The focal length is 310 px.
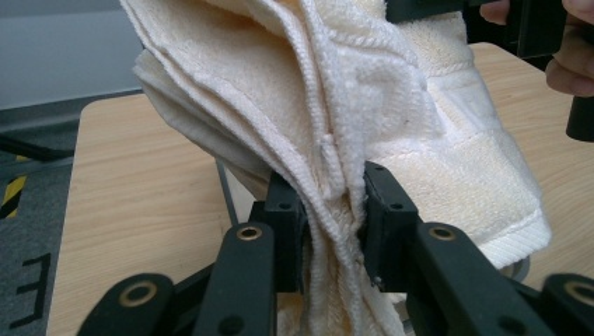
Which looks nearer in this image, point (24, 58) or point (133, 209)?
point (133, 209)

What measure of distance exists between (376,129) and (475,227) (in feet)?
0.193

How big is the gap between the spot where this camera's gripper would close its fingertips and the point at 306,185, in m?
0.032

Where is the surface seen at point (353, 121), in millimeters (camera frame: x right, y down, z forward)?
(16, -14, 88)

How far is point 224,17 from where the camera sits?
0.318 ft

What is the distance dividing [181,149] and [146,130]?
0.065 m

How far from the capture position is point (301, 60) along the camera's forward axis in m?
0.086

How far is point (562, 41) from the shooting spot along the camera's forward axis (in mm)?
163

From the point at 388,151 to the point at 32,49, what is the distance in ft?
4.786

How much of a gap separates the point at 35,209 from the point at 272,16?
4.359 ft

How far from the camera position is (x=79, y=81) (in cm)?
124.1

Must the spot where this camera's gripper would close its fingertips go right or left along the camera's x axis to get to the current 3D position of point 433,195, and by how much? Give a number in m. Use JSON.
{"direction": "right", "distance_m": 0.046}

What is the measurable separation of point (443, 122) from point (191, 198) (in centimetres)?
27.5

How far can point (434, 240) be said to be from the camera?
0.067 m

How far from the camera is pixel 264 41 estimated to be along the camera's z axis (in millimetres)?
96

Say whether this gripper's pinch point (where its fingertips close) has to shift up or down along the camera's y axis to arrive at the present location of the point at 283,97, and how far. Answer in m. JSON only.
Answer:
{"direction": "up", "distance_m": 0.029}

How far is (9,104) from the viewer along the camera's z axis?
46.96 inches

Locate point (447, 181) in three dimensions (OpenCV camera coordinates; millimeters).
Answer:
(64, 6, 129)

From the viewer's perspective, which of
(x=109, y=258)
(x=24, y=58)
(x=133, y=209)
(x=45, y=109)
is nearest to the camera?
(x=109, y=258)

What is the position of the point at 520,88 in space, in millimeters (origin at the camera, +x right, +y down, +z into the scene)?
(397, -141, 537)

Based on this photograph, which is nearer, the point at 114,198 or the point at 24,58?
the point at 114,198

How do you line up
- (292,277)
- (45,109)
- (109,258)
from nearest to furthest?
(292,277) < (109,258) < (45,109)

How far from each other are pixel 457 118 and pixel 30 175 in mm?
1473

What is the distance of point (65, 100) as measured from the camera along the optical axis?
1.267 metres

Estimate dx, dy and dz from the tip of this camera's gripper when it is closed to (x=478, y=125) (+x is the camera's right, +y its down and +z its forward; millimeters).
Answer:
(87, -30, 48)

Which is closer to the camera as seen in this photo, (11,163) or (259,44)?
(259,44)

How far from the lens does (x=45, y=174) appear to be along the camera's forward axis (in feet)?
3.782
